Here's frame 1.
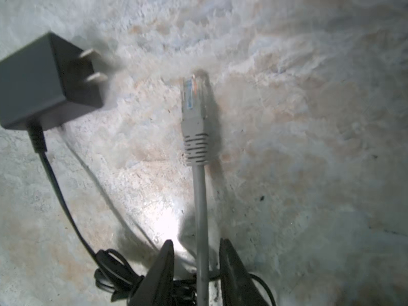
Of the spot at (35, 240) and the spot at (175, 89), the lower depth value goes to the spot at (175, 89).
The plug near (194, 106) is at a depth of nine centimetres.
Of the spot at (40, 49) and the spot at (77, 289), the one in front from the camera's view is the spot at (40, 49).
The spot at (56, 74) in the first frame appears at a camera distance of eight centimetres.
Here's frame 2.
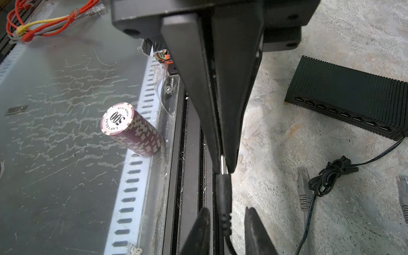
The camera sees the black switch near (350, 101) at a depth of twenty centimetres.
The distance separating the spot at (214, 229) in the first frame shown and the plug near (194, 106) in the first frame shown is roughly seven centimetres.
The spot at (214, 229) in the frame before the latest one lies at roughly ten centimetres from the camera.
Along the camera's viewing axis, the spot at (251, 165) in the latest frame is twenty-three centimetres out.
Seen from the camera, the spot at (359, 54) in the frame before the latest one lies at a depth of eight centimetres.
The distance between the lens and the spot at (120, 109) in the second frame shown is twenty-two centimetres.
